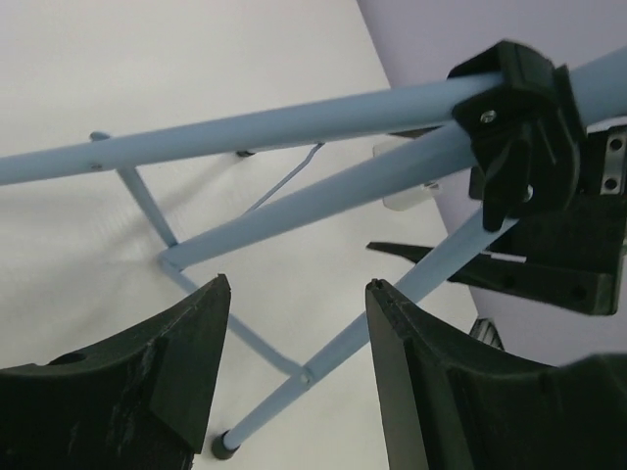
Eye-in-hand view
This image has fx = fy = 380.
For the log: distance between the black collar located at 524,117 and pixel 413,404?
9.1 cm
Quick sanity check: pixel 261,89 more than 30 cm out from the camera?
yes
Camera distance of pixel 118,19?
33.9 cm
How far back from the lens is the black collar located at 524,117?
11.6 cm
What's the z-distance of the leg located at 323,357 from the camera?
21.3 cm
